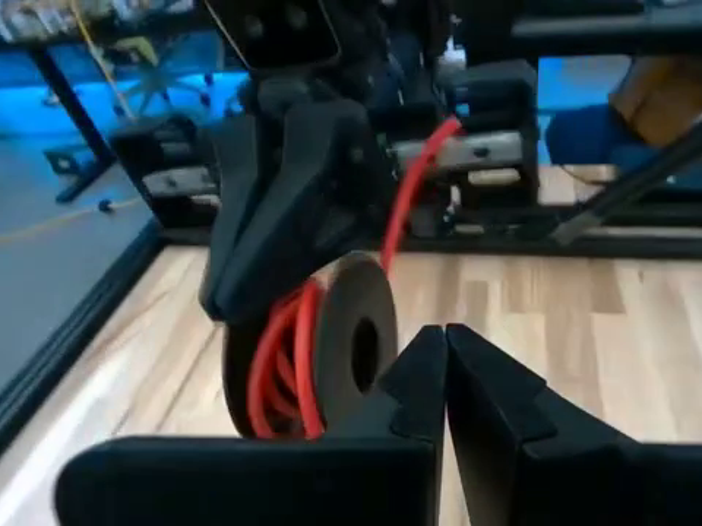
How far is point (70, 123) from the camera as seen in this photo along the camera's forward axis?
3369 millimetres

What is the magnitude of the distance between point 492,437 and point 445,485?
1.083ft

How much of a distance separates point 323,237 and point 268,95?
0.222ft

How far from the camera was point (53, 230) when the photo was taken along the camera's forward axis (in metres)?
2.44

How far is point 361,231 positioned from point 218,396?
340 millimetres

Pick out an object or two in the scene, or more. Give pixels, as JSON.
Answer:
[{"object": "red cord", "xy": [284, 364]}]

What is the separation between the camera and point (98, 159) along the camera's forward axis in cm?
283.1

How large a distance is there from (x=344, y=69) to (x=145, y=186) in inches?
4.12

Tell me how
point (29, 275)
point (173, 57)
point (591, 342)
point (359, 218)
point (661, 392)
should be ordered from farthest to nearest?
1. point (173, 57)
2. point (29, 275)
3. point (591, 342)
4. point (661, 392)
5. point (359, 218)

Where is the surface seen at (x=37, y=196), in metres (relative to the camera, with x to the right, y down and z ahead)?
(-1.725, -0.368, 2.753)

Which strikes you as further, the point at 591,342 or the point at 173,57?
the point at 173,57

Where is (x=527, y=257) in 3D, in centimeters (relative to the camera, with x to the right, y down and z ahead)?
(19.7, -0.6, 51.4)

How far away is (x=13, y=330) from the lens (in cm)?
192.0

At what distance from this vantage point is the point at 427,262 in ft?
1.78

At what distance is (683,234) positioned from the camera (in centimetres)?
47.8

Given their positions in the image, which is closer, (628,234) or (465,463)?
(465,463)

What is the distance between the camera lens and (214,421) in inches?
17.45

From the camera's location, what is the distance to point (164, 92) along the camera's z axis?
10.930 ft
